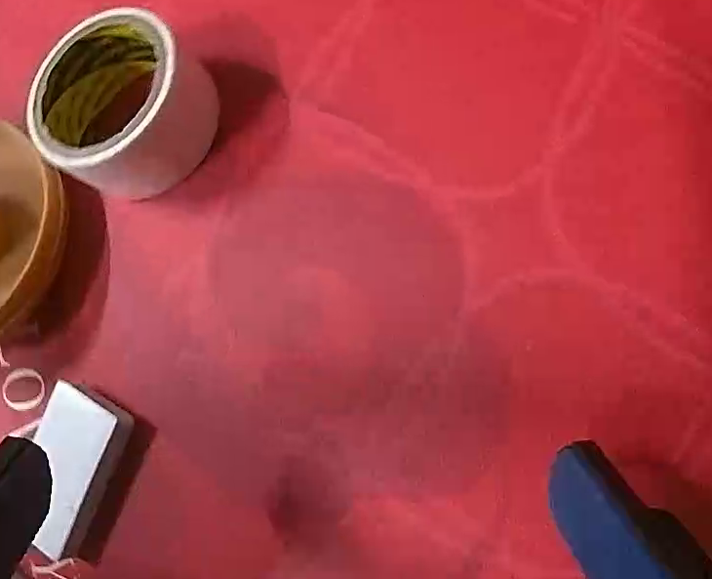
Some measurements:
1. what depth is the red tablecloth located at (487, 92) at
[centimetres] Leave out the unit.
15.0
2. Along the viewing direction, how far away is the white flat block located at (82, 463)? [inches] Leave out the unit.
5.7
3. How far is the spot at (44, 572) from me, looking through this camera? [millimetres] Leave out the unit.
152
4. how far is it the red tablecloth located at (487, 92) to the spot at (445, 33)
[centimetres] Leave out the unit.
2.2
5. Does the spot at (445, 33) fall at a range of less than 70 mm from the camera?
no
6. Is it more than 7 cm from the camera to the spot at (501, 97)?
yes
